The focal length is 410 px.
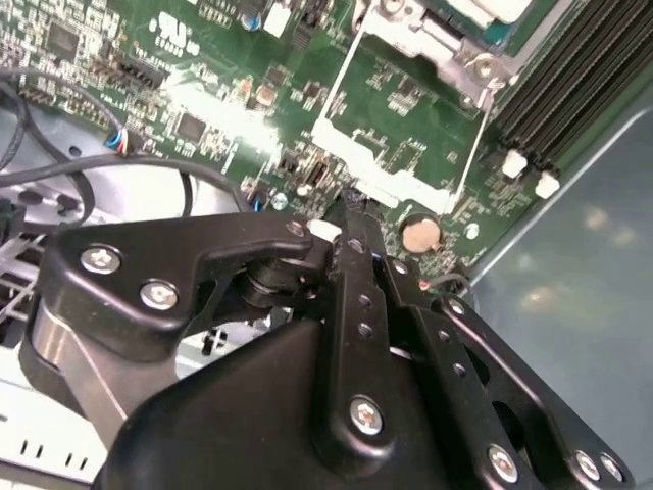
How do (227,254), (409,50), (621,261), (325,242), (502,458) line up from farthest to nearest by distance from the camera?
(621,261) → (409,50) → (325,242) → (227,254) → (502,458)

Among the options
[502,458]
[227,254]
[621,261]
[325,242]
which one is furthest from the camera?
[621,261]

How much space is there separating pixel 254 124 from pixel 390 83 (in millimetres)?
62

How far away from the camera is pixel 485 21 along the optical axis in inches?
6.06

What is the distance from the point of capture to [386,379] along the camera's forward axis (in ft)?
0.237

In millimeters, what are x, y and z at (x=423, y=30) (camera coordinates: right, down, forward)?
(38, -82, 155)

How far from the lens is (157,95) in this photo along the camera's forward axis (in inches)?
6.88

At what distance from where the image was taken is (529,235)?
0.201 metres

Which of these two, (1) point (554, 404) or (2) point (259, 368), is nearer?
(2) point (259, 368)

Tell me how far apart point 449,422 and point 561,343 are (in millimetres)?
218

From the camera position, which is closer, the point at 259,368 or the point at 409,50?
the point at 259,368

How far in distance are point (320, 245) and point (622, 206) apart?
0.493 ft

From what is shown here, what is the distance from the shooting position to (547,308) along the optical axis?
22.9 cm

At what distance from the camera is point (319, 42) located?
0.536 feet

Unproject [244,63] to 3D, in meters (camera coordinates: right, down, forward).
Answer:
(-0.033, -0.075, 0.168)

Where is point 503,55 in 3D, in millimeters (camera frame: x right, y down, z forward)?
(73, -77, 165)

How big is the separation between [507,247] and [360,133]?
98 millimetres

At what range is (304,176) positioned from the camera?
0.607 feet

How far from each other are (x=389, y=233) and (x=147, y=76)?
13.4cm

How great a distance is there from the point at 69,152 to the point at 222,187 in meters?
0.087

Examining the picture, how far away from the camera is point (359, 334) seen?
0.081m

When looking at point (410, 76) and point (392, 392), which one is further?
point (410, 76)

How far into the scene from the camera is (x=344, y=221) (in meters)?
0.144
